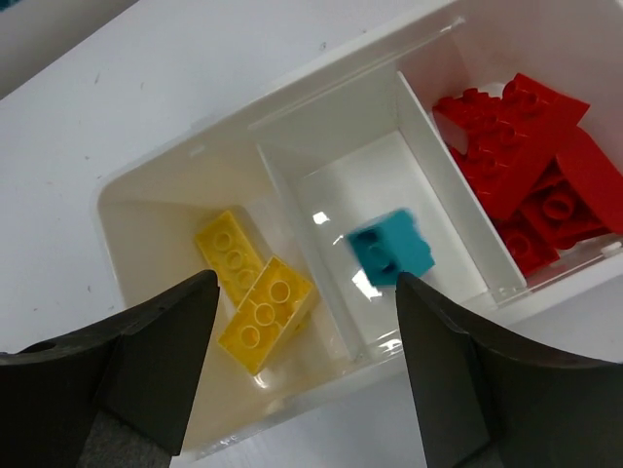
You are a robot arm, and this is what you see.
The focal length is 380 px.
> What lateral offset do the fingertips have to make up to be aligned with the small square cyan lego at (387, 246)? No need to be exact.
It comes to 4 cm right.
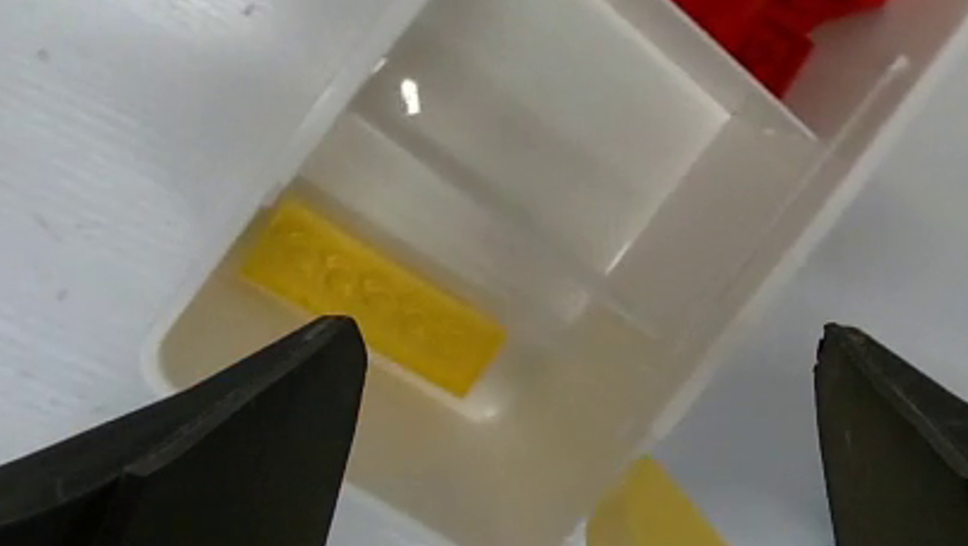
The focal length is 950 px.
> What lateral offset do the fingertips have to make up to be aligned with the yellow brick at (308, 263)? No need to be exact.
It comes to 10 cm left.
